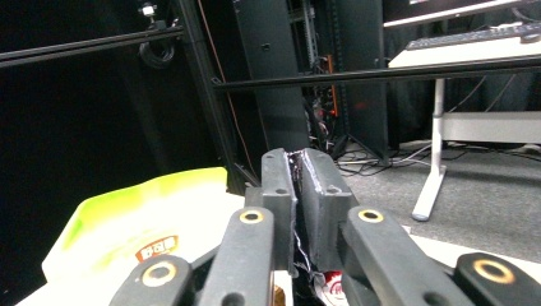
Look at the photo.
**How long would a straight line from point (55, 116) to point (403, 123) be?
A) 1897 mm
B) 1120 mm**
A

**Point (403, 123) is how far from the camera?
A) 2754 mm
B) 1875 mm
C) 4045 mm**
B

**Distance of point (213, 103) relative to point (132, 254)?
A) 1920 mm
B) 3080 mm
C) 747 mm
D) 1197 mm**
D

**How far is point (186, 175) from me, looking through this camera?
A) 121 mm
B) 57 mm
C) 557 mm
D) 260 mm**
D

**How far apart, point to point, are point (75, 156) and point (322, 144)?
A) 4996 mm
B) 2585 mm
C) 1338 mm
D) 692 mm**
C

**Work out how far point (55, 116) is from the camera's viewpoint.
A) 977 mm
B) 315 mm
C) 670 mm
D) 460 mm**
A

